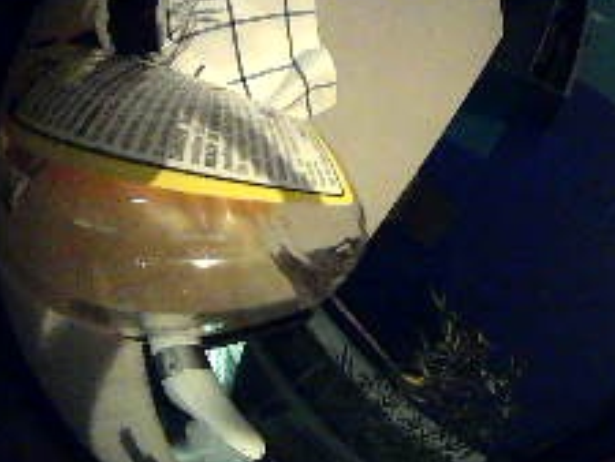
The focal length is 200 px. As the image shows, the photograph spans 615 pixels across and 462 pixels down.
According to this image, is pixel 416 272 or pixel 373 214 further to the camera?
pixel 416 272

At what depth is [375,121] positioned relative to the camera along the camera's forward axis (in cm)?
30.3

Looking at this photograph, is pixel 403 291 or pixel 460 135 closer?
pixel 460 135

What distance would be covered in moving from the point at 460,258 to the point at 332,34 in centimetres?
140.0

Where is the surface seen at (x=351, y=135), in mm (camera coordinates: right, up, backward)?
(65, 153, -299)

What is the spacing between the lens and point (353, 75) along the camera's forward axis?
0.739 ft

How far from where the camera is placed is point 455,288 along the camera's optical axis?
3.717 feet

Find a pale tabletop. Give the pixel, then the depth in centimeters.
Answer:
(405,42), 20.8 centimeters

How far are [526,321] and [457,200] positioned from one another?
2.834 ft

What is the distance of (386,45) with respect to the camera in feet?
0.67

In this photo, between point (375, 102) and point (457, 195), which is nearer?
point (375, 102)

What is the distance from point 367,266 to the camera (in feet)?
7.14

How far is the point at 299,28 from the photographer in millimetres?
151

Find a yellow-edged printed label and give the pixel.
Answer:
(187, 138)

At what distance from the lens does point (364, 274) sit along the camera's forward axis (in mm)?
2201

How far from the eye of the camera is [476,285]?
38.42 inches

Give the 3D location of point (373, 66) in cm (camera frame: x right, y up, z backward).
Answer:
(8.2, 23.6, -22.5)

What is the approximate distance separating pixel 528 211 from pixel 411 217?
967 mm

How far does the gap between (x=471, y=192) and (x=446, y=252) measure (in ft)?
1.49
